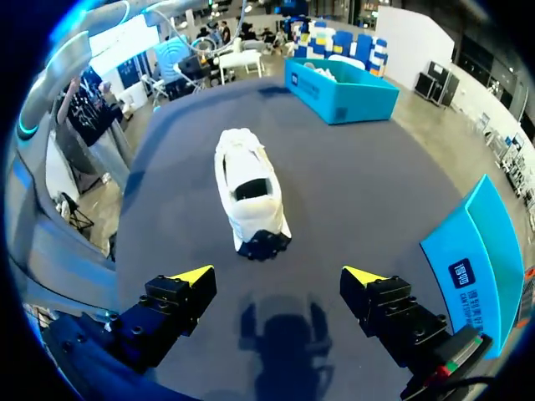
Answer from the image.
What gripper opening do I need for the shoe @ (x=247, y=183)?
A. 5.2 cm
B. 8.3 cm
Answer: B
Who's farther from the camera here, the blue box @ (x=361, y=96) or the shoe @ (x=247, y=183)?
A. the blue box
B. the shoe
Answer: A
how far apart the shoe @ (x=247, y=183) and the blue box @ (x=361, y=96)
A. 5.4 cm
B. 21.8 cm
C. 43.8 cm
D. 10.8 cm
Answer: C
